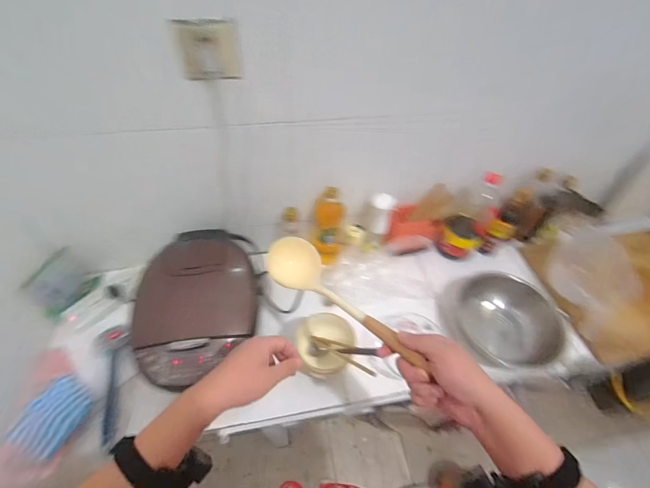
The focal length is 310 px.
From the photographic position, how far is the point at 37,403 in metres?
0.606

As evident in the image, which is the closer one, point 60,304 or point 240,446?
point 60,304

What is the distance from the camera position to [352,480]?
50.31 inches

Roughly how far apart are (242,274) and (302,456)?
3.426 feet

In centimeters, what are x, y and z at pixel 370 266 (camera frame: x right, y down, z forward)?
(12.3, 6.1, 84.4)

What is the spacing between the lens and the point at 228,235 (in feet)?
2.459

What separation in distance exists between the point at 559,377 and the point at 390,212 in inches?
22.68

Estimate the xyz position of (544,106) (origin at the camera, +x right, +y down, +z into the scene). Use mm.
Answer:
(850, -533, 1217)

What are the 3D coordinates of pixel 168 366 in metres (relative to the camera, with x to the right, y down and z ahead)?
(-0.282, 0.221, 0.567)

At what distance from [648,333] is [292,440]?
58.55 inches

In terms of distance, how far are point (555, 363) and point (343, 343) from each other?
1.805 feet

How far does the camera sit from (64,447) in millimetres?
603

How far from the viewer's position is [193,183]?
0.731 m

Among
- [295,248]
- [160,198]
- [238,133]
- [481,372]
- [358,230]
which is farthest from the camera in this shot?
[358,230]

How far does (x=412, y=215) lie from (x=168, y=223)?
0.658 meters

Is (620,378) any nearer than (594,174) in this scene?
No

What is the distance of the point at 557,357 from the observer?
2.543 feet

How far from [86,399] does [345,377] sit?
1.763 feet

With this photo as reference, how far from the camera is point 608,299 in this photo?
0.878 metres

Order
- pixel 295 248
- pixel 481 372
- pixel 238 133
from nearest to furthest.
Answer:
pixel 481 372
pixel 295 248
pixel 238 133

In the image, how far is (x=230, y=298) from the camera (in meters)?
0.640

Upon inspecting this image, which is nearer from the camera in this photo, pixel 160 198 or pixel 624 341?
pixel 160 198

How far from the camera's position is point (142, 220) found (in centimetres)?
75.8
